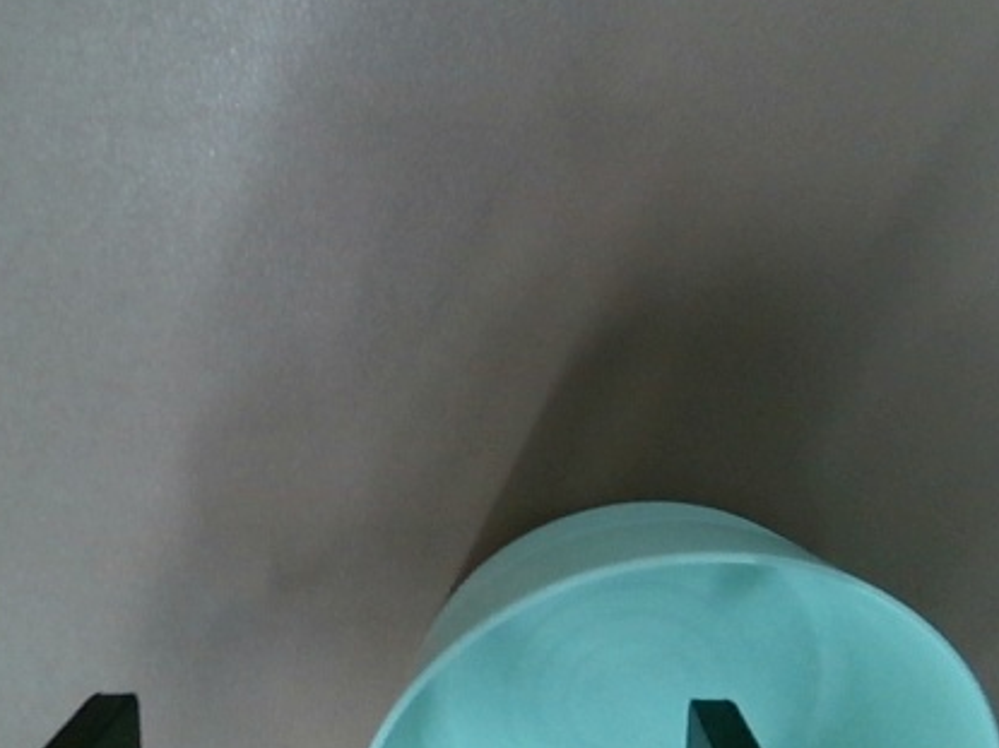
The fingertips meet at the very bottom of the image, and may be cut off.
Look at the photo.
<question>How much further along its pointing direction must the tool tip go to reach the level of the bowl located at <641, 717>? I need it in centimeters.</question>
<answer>4.3 cm</answer>
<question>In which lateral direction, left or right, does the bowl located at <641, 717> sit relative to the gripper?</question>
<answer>right</answer>
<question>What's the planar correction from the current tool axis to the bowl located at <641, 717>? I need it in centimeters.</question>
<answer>right 4.7 cm, then down 2.1 cm</answer>
